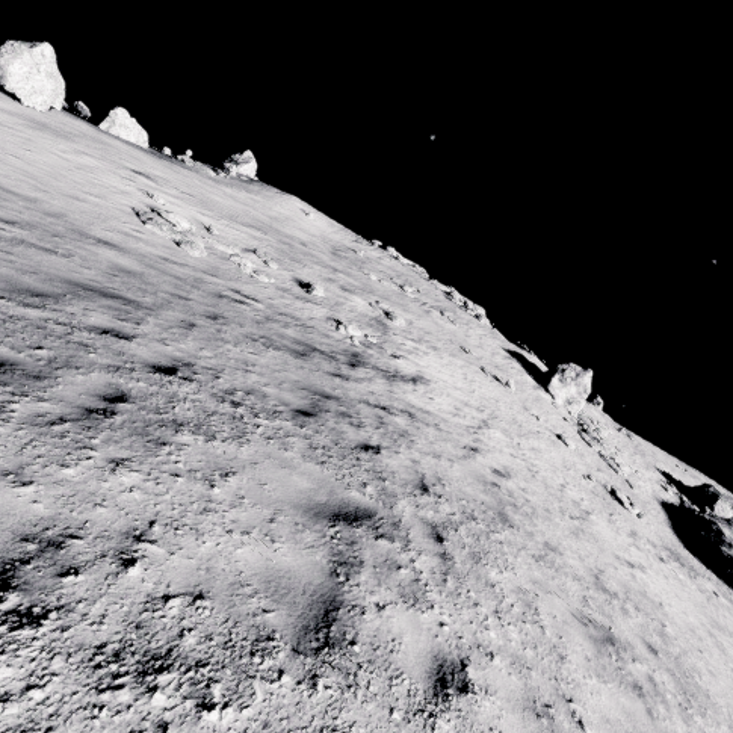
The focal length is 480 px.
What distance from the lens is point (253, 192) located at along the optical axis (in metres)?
37.6

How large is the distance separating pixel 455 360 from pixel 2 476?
904 inches

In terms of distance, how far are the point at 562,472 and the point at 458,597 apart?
51.4 feet

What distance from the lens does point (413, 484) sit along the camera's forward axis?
7.39 m

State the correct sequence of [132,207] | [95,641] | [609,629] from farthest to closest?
1. [132,207]
2. [609,629]
3. [95,641]

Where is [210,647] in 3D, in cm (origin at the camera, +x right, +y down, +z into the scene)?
(-95, 172, 299)

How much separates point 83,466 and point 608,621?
290 inches

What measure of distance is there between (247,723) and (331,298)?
1904cm

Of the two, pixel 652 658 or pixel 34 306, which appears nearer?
pixel 34 306

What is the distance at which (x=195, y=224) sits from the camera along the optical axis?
18.7 metres

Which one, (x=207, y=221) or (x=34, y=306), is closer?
(x=34, y=306)

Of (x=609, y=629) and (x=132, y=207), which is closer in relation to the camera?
(x=609, y=629)

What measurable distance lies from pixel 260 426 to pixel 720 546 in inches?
1068

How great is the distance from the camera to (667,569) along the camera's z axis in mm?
15397

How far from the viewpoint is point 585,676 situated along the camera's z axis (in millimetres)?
5204

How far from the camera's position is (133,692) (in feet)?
8.25

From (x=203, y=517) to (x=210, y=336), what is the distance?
18.0 ft

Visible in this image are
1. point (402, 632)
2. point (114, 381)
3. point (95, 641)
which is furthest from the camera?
point (114, 381)

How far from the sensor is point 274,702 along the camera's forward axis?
2.89 metres

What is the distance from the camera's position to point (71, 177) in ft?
49.9

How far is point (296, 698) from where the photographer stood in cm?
298

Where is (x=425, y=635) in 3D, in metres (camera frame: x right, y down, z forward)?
(0.51, 2.34, 4.22)

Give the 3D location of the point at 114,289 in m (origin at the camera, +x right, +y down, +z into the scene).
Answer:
(-4.53, -1.39, 8.73)
